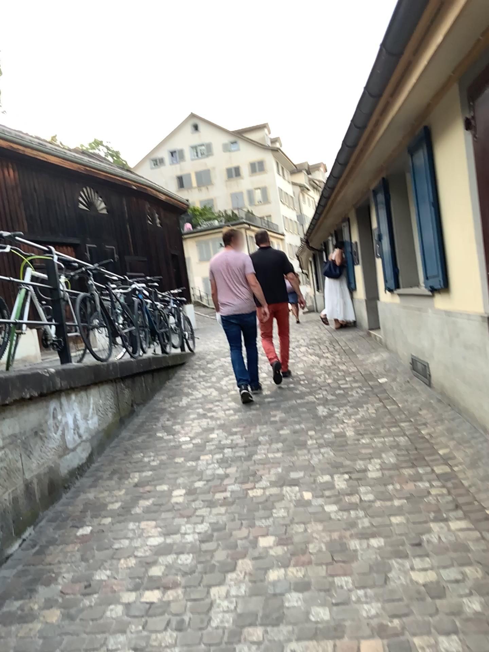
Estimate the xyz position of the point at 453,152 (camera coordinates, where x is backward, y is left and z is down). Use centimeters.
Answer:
(-366, -140, -115)

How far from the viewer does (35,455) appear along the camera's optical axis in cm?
355

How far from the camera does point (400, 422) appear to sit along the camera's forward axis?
4.41m

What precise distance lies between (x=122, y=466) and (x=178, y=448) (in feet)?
1.63

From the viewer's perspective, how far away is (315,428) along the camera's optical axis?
15.2 feet

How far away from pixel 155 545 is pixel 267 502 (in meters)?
0.73

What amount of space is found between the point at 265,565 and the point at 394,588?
630mm

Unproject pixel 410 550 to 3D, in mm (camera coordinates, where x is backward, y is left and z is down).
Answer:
(-2602, -789, 1083)

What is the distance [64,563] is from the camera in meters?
2.92

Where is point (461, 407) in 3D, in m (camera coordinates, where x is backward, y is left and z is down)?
(-4.22, -1.67, 0.65)

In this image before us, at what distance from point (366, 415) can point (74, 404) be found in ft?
8.09

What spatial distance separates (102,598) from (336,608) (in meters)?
1.10

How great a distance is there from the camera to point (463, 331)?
387cm

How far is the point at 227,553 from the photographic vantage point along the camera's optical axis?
2809mm

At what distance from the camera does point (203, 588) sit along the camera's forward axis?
252cm

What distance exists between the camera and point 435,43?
118 inches

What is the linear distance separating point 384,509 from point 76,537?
5.88ft

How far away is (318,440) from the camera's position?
4305 mm
